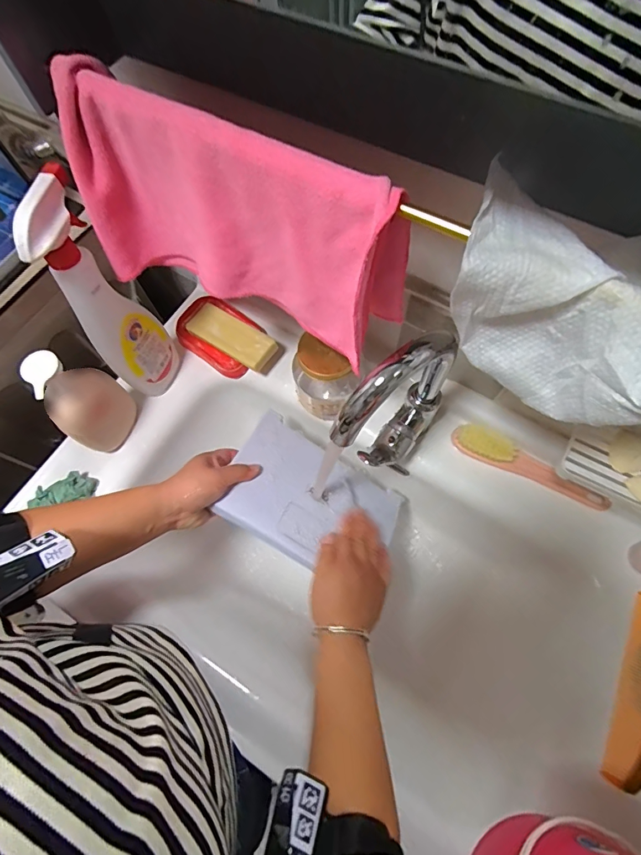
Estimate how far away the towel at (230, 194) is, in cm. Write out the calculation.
Opposite edges: (64, 149), (404, 288)
Actual size ~ 31.9 cm
Size in pixels = sqrt((404 - 64)**2 + (288 - 149)**2) = 367 px
Focal length ~ 420 px
Depth = focal length * actual size / size in pixels = 420 * 31.9 / 367 = 36.5 cm
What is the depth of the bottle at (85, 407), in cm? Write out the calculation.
Opposite edges: (21, 361), (130, 434)
Actual size ~ 15.7 cm
Size in pixels = sqrt((130 - 21)**2 + (434 - 361)**2) = 131 px
Depth = focal length * actual size / size in pixels = 420 * 15.7 / 131 = 50.3 cm
